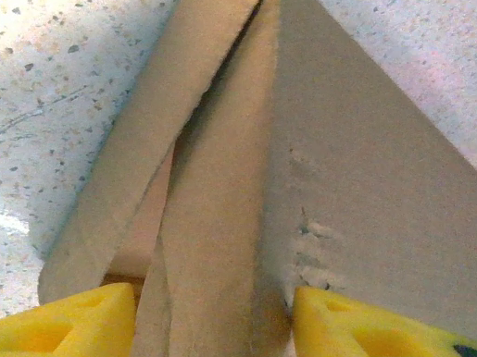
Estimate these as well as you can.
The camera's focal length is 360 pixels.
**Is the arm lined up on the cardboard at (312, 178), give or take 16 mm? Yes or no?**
No

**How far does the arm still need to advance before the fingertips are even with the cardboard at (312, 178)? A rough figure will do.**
38 mm

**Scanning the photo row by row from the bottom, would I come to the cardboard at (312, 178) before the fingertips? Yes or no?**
No

